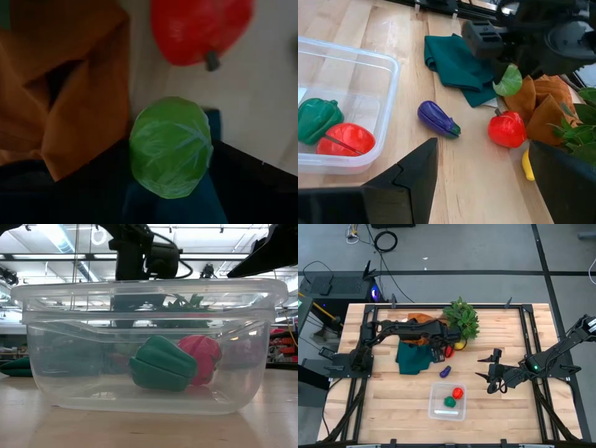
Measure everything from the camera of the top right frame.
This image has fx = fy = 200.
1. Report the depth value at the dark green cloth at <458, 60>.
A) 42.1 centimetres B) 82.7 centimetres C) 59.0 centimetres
A)
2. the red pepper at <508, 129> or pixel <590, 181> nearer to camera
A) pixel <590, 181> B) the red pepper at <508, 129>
A)
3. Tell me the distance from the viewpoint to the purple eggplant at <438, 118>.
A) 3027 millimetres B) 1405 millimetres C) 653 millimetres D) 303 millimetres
D)
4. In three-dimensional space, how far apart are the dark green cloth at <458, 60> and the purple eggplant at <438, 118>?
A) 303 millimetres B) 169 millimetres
B)
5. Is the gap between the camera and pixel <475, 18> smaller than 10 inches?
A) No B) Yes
A)
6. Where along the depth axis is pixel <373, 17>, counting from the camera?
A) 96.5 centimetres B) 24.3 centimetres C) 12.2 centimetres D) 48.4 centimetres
D)
